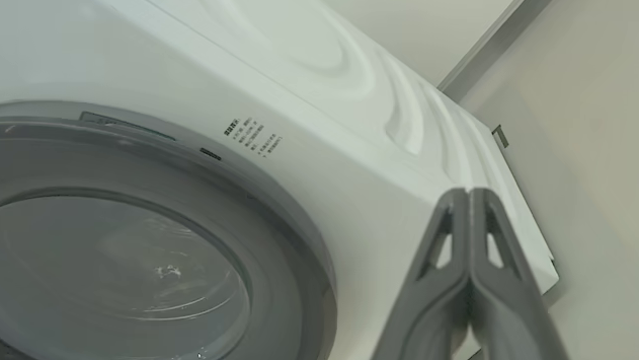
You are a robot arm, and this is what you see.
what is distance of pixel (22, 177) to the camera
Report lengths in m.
0.513 metres
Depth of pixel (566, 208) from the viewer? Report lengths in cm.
70.8 centimetres
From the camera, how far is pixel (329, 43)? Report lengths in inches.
29.7 inches
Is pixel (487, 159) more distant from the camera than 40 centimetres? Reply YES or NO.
YES
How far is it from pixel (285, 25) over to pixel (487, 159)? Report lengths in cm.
40.0 centimetres
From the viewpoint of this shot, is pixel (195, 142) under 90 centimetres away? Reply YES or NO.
YES
